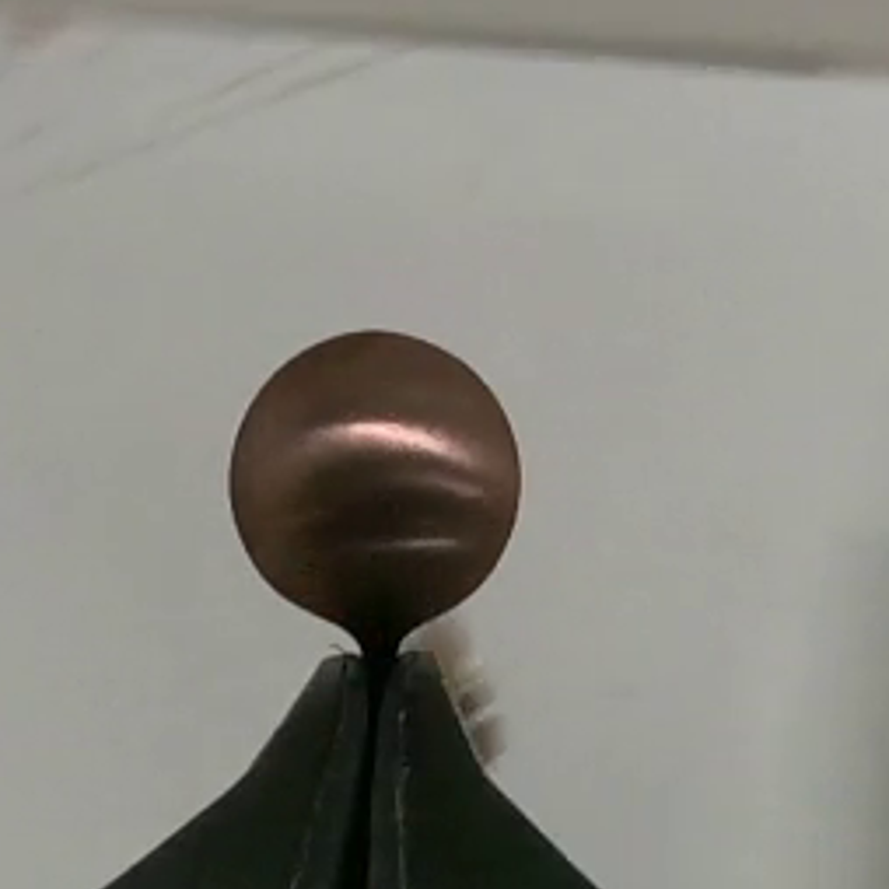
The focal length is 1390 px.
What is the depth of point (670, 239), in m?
0.545
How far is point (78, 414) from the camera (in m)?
0.560
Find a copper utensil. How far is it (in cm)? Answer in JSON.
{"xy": [376, 460], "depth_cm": 13.6}
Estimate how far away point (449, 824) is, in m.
0.095
